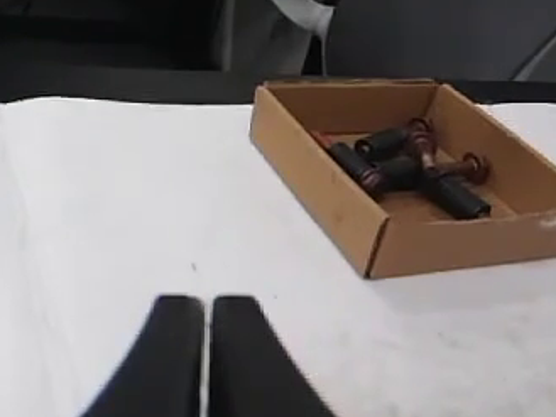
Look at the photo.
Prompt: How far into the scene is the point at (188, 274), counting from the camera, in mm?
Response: About 410mm from the camera.

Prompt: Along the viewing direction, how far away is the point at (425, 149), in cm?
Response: Estimated at 56.9cm.

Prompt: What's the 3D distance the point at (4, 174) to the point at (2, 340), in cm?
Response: 13.0cm or so.

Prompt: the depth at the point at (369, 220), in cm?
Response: I'd estimate 43.3cm.

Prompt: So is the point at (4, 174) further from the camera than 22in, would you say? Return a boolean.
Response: False

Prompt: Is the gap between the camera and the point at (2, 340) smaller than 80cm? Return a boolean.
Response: True

